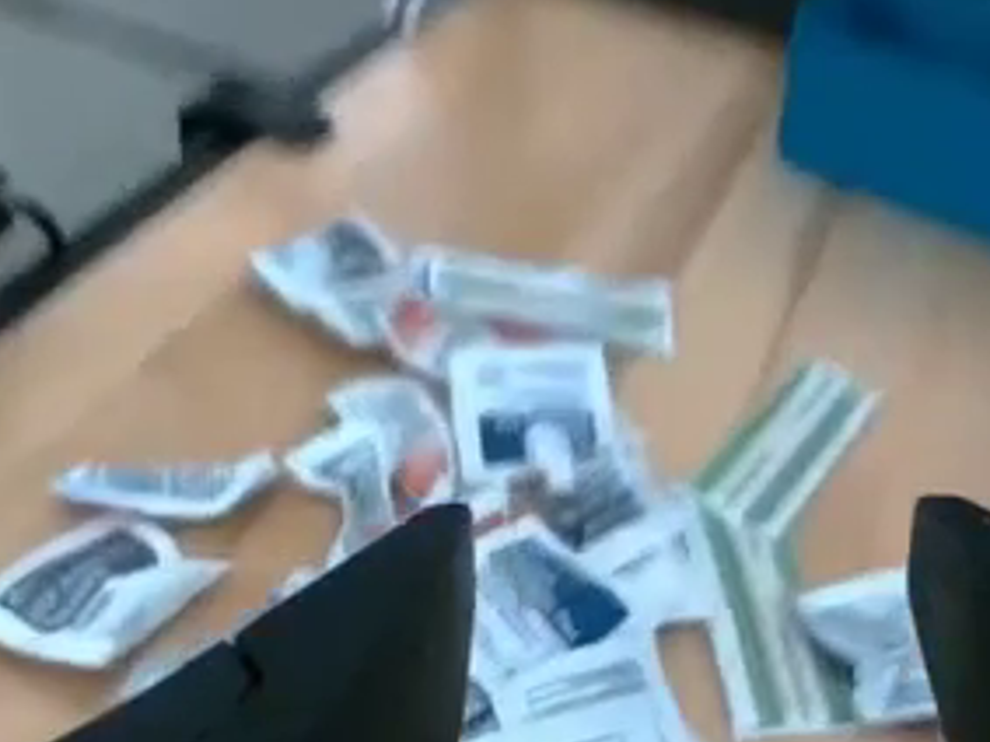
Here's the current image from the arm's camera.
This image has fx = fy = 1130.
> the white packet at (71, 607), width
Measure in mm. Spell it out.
Forty-seven millimetres.
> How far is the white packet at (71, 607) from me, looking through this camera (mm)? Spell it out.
Two hundred eighty-six millimetres.
